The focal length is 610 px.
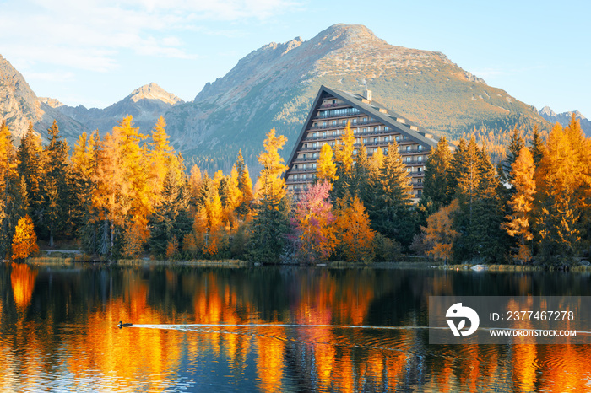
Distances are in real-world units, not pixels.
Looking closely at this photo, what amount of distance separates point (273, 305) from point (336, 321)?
8.52 metres

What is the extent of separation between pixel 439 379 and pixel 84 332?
2060cm

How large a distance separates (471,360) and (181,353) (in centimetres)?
1374

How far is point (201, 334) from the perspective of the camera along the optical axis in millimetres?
34594

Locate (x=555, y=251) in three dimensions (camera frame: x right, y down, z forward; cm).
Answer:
(3343, 710, 7806)

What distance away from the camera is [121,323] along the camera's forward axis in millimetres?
36375

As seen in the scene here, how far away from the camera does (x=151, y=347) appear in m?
31.1

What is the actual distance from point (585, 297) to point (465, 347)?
23.7 meters

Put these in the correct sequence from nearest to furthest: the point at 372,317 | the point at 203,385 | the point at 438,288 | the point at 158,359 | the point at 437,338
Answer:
the point at 203,385 → the point at 158,359 → the point at 437,338 → the point at 372,317 → the point at 438,288

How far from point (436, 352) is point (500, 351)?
3311 millimetres

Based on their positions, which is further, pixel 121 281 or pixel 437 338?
pixel 121 281

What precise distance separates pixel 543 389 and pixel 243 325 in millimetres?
18675

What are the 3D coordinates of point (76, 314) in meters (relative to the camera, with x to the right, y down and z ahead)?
(-15.15, 8.14, 42.06)

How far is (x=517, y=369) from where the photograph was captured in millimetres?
26578

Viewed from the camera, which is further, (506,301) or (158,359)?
(506,301)

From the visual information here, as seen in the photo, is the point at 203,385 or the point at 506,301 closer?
the point at 203,385

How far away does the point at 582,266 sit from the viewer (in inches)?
3073

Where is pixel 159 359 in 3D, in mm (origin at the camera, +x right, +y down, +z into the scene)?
(-6262, 7550, 28109)

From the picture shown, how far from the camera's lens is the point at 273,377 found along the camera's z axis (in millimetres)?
24859

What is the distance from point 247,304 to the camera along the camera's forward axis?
46.6 metres

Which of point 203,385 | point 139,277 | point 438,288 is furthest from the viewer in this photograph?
point 139,277

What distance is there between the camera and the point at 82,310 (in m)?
43.7

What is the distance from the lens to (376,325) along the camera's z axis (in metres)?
37.2
